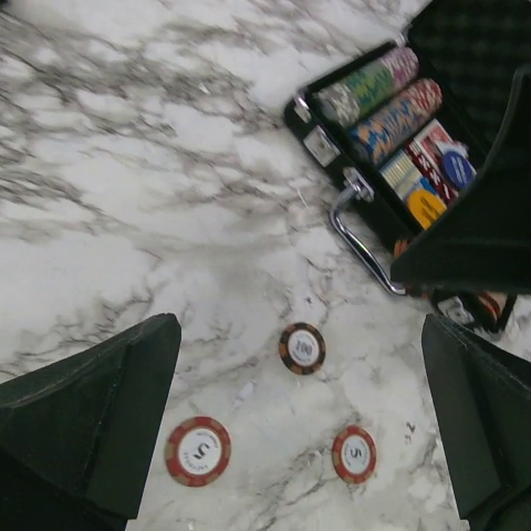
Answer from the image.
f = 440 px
the red-edged chip seen at (353, 447) along-axis offset from the jaw tips:
24 mm
approach-axis distance from the jaw tips to the marble seen at (139, 185):
156 mm
distance camera to the stray poker chip seen at (198, 448):
263 mm
L/R offset from the fingertips to the red-edged chip seen at (353, 447):
right: 32 mm
lateral gap from the fingertips to the marble seen at (139, 185):
left: 117 mm
